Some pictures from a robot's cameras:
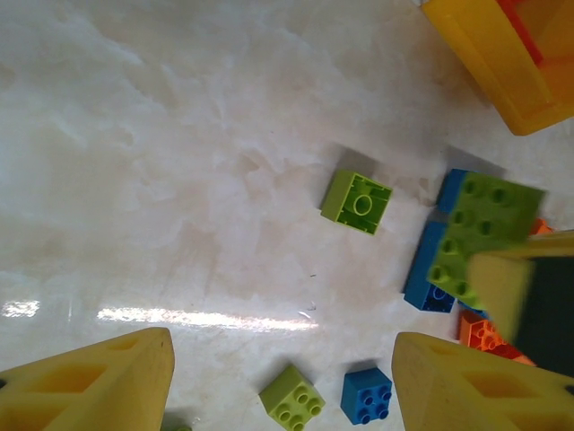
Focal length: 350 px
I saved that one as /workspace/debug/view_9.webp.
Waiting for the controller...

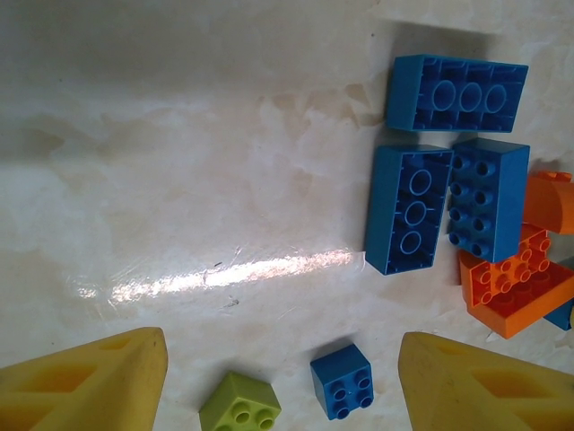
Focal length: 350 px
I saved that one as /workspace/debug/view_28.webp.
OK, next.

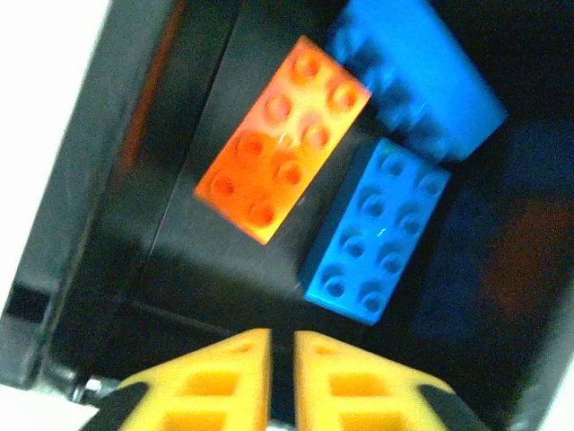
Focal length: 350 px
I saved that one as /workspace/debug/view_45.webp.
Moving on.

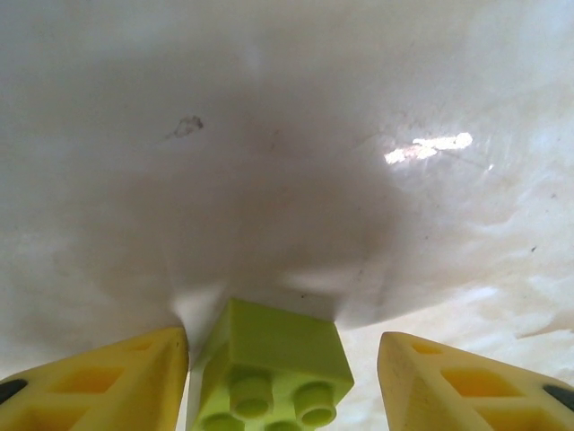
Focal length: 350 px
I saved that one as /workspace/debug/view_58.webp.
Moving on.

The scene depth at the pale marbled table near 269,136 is 0.068 meters.
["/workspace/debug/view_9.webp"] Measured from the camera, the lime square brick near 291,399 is 0.234 meters away.
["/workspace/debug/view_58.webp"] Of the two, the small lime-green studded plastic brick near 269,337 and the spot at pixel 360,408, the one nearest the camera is the small lime-green studded plastic brick near 269,337.
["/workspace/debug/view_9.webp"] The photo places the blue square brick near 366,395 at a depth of 0.257 meters.
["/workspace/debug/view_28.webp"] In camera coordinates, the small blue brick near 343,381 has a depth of 0.205 meters.
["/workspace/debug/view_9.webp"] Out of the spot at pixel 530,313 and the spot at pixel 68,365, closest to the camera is the spot at pixel 68,365.
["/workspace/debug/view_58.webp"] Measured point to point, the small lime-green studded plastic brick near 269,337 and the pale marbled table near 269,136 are 0.047 meters apart.
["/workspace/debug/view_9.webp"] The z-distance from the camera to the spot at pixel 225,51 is 0.186 meters.
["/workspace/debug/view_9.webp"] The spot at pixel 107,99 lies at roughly 0.171 meters from the camera.
